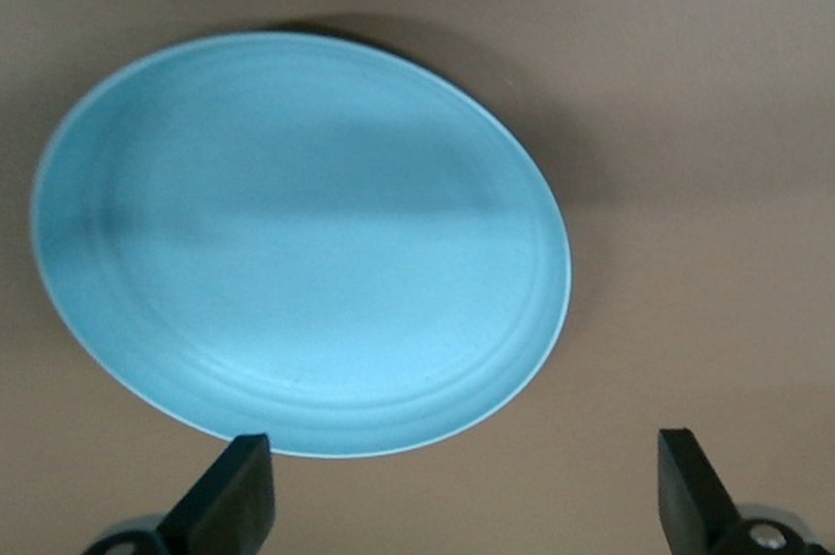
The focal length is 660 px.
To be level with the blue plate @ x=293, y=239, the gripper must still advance 4.2 inches.
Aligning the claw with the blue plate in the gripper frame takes 3.0 inches to the left and 1.3 inches up.
